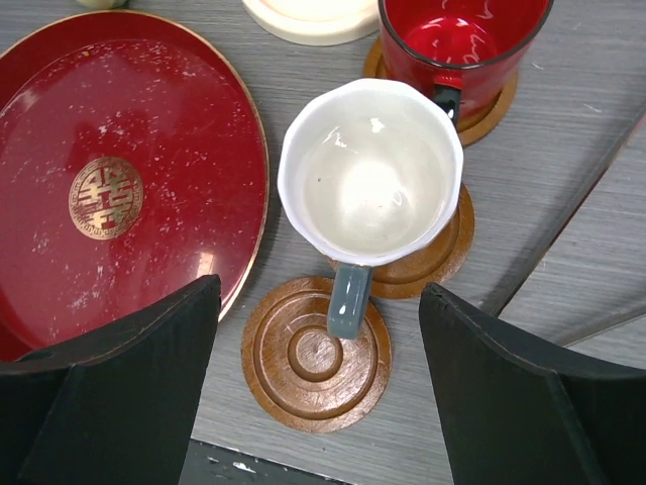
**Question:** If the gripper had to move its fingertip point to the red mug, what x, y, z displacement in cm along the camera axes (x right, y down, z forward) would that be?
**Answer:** (9.6, -15.3, 12.7)

